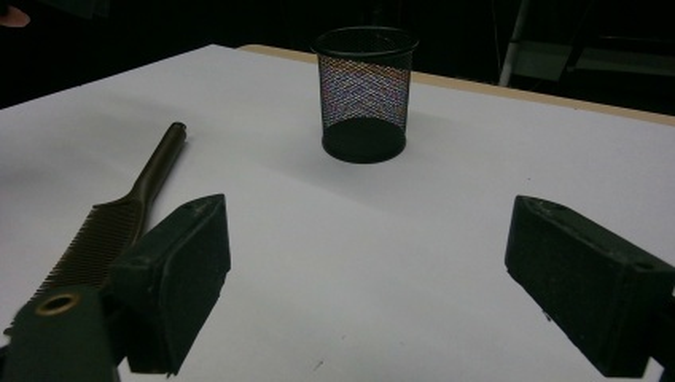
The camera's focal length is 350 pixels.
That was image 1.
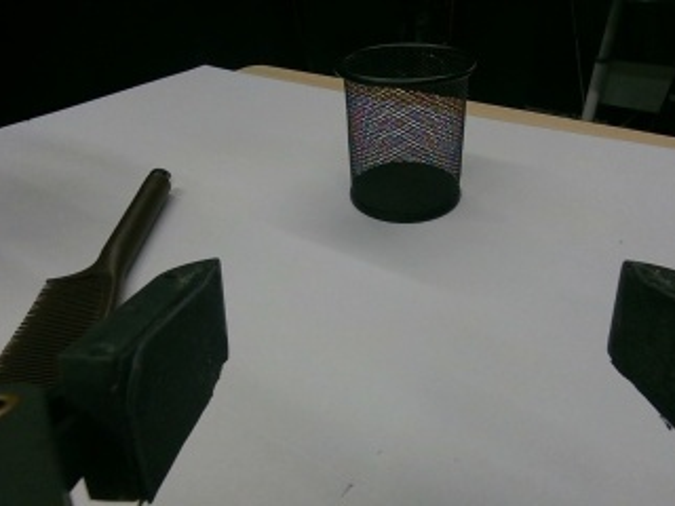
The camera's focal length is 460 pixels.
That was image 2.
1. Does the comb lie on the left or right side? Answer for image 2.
left
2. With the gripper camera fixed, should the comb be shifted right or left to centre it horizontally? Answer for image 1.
right
